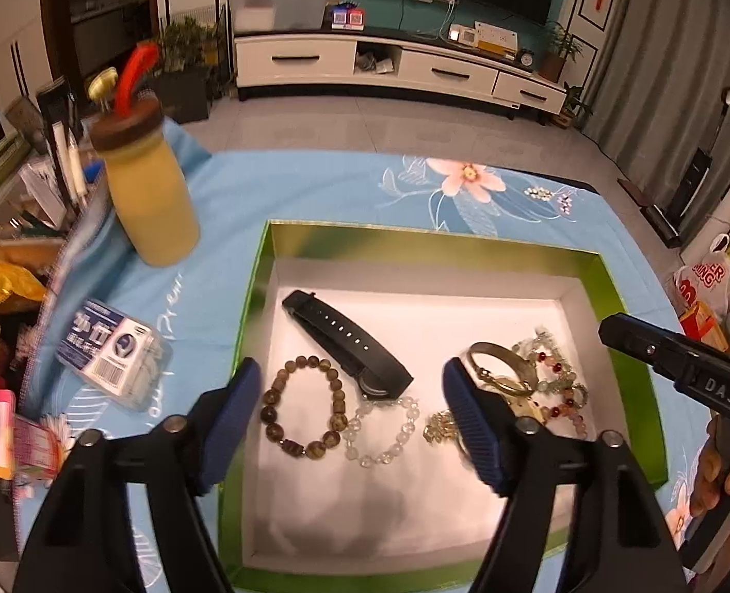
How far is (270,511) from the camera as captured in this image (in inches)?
6.14

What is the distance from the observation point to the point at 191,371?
19.9 cm

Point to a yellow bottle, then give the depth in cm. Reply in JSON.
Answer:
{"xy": [155, 200], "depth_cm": 19.7}

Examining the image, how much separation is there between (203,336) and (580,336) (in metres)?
0.322

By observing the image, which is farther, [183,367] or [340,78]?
[340,78]

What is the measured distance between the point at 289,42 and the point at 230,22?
1.145ft

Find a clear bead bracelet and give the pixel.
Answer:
(366, 460)

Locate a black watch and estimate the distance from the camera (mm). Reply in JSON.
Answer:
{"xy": [345, 339], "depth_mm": 200}

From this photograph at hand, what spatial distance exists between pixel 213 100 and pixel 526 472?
1901 millimetres

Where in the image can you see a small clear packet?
(113, 352)

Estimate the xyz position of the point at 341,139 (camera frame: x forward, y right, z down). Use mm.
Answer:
(1224, -96, -660)

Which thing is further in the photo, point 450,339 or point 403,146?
point 403,146

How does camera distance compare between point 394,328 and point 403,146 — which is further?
point 403,146

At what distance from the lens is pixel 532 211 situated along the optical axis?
0.360 metres

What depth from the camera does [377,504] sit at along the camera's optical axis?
0.552 ft

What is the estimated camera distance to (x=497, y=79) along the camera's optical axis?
1406mm

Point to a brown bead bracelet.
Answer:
(269, 415)

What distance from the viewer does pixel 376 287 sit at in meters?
0.247

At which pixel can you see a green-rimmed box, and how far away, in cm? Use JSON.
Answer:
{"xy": [428, 239], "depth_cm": 20.4}

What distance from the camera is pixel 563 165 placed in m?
1.472

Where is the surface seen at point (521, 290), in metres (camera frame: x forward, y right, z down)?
(0.259, 0.140, -0.004)

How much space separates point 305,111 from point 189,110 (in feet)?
1.916

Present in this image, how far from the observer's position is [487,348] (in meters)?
0.235
